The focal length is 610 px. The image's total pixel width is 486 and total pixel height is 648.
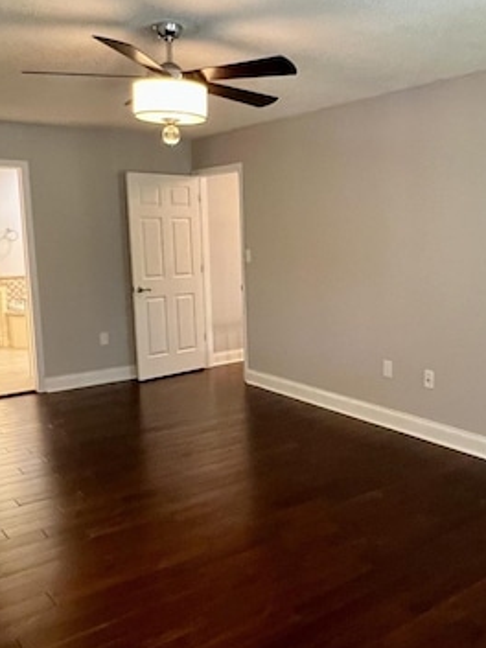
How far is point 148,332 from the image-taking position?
639 centimetres

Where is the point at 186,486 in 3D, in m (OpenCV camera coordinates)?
(-0.31, 0.99, 3.69)

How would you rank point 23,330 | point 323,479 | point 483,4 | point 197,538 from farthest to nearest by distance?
point 23,330 > point 323,479 > point 197,538 > point 483,4

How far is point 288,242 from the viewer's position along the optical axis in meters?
5.38

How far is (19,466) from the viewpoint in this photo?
164 inches

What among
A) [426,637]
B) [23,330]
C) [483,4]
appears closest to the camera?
[426,637]

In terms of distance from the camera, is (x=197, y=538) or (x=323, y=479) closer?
(x=197, y=538)

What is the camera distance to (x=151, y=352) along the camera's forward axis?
253 inches

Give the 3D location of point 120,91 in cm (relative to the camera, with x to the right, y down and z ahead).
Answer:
(-81, -160, 435)

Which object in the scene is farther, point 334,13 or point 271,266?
point 271,266

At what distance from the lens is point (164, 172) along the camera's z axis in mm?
6417

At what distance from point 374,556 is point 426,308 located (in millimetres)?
1974

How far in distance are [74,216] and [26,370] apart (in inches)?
75.3

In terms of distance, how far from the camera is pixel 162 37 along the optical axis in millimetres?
3029

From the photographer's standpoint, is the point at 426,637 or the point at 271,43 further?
the point at 271,43

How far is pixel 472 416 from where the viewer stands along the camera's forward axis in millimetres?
3884

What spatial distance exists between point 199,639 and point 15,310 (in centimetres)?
662

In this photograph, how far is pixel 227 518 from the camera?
10.6ft

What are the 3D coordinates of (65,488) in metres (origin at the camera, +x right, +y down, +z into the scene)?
(-1.03, 0.99, 3.75)

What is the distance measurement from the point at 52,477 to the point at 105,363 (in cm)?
254

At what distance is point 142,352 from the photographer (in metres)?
6.37

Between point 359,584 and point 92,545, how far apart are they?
1.32 metres

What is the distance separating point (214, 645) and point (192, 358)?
4.62m
